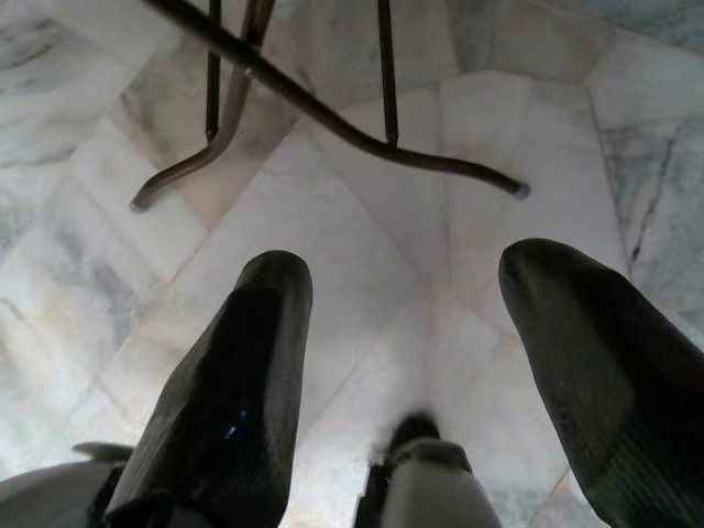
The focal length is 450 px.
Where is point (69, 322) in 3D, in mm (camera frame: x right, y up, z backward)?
(-470, -104, -740)

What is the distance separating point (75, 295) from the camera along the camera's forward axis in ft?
2.453

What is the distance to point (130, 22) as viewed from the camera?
0.856 meters

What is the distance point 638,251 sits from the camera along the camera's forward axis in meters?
0.652

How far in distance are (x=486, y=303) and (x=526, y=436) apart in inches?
7.47

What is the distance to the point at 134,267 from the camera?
741 millimetres

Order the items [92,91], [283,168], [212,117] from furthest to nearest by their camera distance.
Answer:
[92,91], [283,168], [212,117]

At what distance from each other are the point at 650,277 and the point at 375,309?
1.316 ft

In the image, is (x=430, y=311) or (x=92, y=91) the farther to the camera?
(x=92, y=91)

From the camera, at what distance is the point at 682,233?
2.132 feet

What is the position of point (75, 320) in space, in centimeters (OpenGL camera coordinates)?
(-46.1, -10.0, -73.9)

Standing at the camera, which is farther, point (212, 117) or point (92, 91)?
point (92, 91)

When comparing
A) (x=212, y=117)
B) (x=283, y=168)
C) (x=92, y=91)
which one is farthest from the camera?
(x=92, y=91)

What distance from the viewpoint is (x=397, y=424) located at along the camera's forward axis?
639 millimetres

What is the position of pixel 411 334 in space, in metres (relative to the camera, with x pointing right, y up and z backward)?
(0.088, -0.110, -0.659)

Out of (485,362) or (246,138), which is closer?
(485,362)

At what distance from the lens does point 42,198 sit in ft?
2.616

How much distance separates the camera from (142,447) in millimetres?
74

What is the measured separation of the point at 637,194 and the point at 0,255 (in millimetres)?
1058

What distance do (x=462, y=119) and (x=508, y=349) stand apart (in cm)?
36.7

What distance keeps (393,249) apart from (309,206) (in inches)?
5.96

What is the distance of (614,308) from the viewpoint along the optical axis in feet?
0.228

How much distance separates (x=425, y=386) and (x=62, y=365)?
1.925 feet
